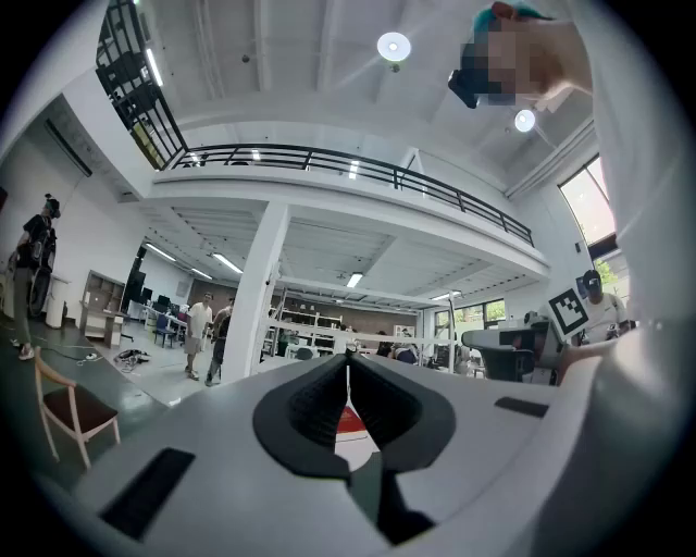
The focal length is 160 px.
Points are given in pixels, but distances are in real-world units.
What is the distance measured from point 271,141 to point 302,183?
4144mm

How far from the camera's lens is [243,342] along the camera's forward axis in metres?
1.167

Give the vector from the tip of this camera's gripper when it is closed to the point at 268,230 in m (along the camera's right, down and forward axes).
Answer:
(-0.765, -0.502, 1.379)

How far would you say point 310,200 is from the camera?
5.449ft

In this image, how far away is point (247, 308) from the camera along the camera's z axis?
4.106ft

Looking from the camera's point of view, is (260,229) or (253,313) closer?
(253,313)

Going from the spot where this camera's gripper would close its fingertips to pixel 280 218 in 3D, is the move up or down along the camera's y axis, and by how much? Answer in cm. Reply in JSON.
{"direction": "up", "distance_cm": 63.9}

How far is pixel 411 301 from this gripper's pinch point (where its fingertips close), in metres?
1.671

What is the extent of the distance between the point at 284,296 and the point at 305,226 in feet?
3.670

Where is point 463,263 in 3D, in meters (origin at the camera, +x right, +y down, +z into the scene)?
(2.440, -0.251, 2.967)

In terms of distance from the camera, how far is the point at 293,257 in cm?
359.9

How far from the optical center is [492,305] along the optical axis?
416.6 cm

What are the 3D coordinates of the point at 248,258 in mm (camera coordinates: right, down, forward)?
(-890, -162, 1377)

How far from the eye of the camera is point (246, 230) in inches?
105.63

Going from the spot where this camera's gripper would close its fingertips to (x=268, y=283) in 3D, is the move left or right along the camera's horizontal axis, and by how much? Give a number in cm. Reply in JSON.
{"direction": "left", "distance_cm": 71.9}

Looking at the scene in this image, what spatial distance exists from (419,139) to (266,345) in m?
7.811

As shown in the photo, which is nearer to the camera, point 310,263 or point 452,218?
point 452,218

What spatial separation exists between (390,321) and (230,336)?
5361 mm

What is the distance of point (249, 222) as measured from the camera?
8.057 ft

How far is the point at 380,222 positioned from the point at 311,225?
1.106 m

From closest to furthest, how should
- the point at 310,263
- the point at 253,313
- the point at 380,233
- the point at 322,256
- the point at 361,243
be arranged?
the point at 253,313 < the point at 380,233 < the point at 361,243 < the point at 322,256 < the point at 310,263

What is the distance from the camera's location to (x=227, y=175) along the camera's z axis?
1534mm

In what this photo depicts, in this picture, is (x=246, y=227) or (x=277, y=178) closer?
(x=277, y=178)

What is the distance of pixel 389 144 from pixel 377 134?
1393 mm

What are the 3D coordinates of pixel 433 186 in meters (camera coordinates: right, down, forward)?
(1.530, -1.562, 2.463)

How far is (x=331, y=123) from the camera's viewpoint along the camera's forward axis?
2.534 metres

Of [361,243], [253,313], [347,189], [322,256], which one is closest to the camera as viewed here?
[253,313]
